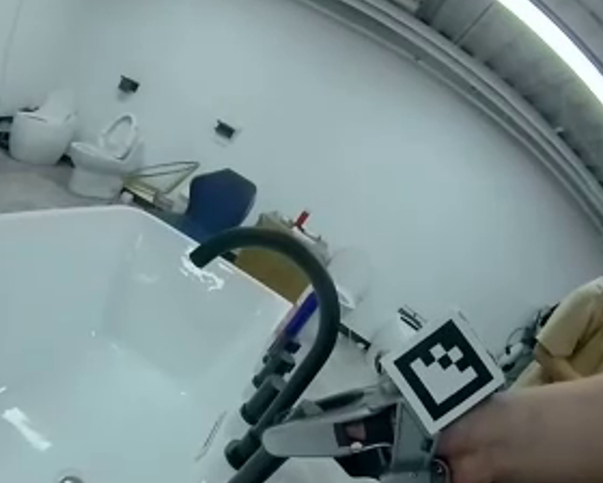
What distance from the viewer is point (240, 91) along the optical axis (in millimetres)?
2971

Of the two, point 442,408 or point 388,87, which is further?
point 388,87

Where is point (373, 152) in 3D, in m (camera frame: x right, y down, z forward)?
(0.636, -0.800, 2.967)

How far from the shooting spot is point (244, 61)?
115.63 inches

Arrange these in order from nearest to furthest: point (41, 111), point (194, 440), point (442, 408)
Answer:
point (442, 408) < point (194, 440) < point (41, 111)

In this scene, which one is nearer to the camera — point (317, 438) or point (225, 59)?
point (317, 438)

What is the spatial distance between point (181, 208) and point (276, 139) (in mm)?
1086

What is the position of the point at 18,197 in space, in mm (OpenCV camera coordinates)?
(-1974, -447, 1876)

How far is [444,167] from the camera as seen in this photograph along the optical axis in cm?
294.2

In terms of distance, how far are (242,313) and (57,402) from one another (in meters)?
0.66

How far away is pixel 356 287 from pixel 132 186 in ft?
7.81

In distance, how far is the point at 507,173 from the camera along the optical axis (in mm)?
2912

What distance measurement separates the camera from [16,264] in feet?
2.05

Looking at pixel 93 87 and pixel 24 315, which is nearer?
pixel 24 315

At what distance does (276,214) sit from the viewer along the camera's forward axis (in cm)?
274.6

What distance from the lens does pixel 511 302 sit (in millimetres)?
3033

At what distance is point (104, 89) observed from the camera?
301.0 cm

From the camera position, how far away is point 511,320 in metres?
3.05

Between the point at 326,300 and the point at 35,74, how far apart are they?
411.8 cm

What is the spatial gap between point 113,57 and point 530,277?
4679 millimetres

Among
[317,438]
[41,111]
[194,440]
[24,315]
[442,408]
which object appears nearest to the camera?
[442,408]

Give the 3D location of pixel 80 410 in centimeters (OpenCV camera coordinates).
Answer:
(-62.7, 45.0, 69.8)

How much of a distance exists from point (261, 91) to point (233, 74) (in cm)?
31.3
